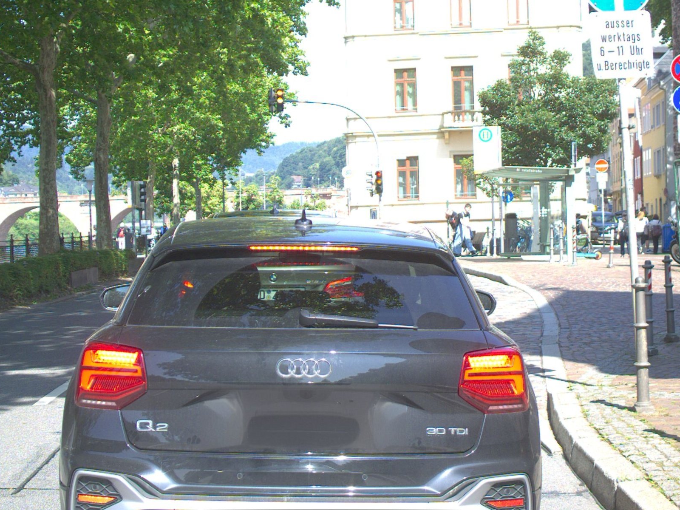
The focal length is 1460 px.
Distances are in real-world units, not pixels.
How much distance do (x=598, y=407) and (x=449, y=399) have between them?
5.42 m

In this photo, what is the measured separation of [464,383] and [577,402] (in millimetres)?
5527

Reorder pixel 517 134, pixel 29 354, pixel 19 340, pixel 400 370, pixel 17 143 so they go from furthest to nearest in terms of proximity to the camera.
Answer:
pixel 17 143
pixel 517 134
pixel 19 340
pixel 29 354
pixel 400 370

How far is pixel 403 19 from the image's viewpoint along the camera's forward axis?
6891 centimetres

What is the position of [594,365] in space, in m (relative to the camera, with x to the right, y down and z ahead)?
(2.38, 1.03, 13.63)

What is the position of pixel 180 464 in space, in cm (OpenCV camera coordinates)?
(-53, 70, 487)

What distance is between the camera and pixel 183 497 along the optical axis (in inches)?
193

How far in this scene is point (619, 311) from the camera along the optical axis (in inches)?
781

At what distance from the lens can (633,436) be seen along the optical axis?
8819 millimetres

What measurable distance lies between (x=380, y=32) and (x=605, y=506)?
62.3 m

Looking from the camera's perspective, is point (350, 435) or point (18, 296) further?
point (18, 296)

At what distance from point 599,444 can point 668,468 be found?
3.26 feet

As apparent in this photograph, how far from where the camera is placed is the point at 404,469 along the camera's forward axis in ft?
16.1

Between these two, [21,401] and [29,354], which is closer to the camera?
[21,401]

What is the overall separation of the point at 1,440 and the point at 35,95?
31.7m

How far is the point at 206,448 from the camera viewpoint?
4.97 m

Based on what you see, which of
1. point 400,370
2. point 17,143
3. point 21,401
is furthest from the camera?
point 17,143

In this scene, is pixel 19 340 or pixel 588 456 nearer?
pixel 588 456

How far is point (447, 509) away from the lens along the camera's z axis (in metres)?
4.93

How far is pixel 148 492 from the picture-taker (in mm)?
4869

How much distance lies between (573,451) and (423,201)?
59690mm

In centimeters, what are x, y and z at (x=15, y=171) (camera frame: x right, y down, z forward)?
(-1099, -280, 4915)

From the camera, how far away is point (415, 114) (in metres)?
68.9
